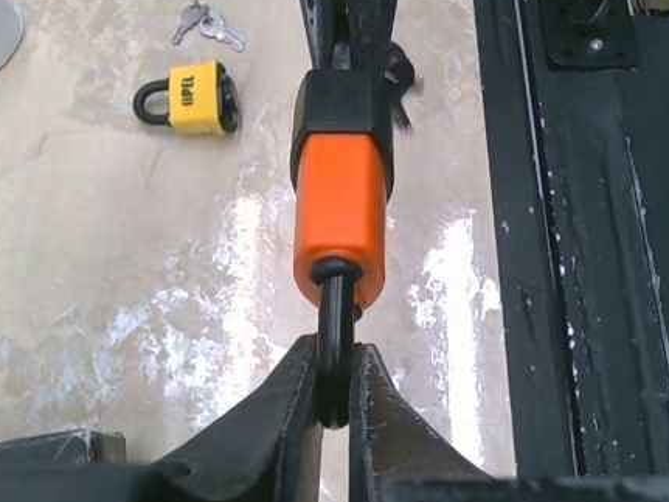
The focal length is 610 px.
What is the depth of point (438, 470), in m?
0.07
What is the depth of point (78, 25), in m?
0.45
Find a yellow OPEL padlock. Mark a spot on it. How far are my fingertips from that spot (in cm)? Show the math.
Where the fingertips would meet: pixel (338, 356), depth ≈ 14.8 cm
Yellow OPEL padlock: pixel (201, 89), depth ≈ 40.2 cm
Forward = object depth - fingertip depth = 40.2 - 14.8 = 25.4 cm
Right of the fingertips ≈ -10.5 cm
Down from the fingertips ≈ -13.6 cm
Distance = √(forward² + right² + down²) = √(25.4² + (-10.5)² + (-13.6)²) = 30.7 cm
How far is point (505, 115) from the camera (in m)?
0.45
